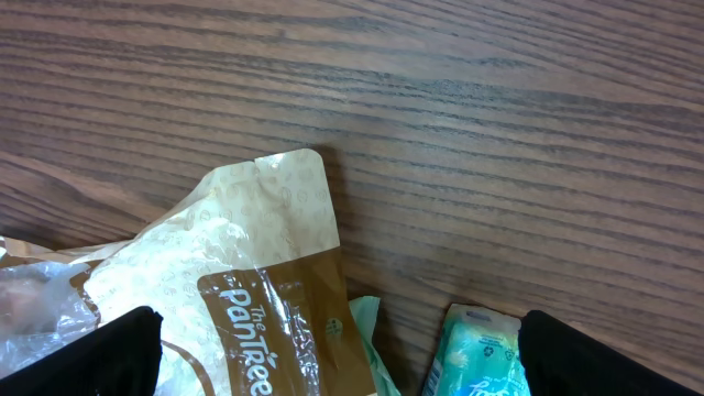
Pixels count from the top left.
aligned with the packet at (x=477, y=369) within 2 inches? nope
how much further does the gripper need to advance to be level with the packet at (x=477, y=369)
In inches, please. Roughly is fine. ~2 inches
